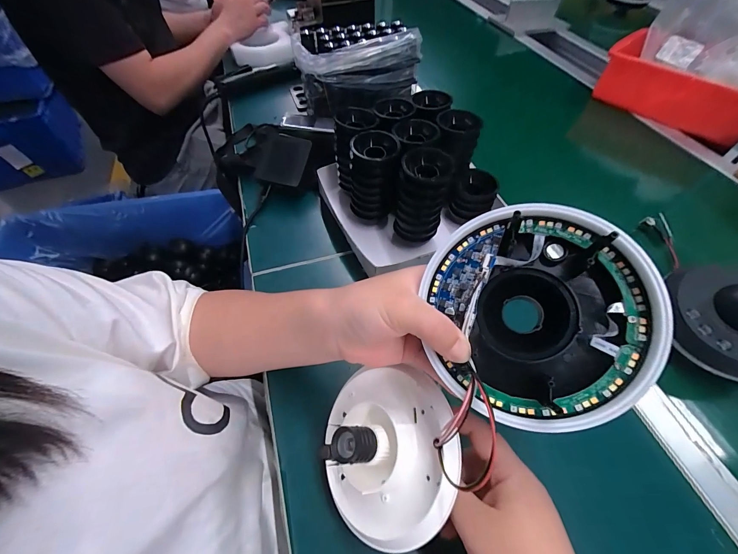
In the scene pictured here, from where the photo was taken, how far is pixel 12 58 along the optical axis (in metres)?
1.282

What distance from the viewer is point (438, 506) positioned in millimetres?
201

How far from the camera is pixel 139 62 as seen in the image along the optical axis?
637 mm

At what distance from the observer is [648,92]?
0.649 meters

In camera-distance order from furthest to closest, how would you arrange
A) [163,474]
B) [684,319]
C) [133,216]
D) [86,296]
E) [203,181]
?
1. [203,181]
2. [133,216]
3. [684,319]
4. [86,296]
5. [163,474]

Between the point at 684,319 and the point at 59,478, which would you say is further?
the point at 684,319

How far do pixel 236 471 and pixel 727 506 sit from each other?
1.387ft

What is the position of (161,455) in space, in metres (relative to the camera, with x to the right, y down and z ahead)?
(-0.135, 0.116, 0.206)

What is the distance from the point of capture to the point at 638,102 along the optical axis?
0.669 metres

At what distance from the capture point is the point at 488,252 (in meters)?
0.216

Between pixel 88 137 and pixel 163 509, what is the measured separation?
1.893m

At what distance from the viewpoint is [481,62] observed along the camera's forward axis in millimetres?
1052

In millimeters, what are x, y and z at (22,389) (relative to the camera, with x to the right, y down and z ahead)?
(-182, 59, 167)

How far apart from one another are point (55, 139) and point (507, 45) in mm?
1928

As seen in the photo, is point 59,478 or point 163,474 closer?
point 59,478

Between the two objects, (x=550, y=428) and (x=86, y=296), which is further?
(x=86, y=296)

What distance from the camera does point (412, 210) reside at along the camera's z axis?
1.206 feet

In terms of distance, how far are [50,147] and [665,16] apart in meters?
2.229

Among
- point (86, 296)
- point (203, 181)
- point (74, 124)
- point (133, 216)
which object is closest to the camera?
point (86, 296)

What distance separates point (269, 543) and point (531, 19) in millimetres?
1305

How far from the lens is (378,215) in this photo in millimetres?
433

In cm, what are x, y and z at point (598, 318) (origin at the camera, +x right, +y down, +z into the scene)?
(14.7, 2.7, 20.2)

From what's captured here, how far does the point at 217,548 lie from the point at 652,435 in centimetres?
39.1
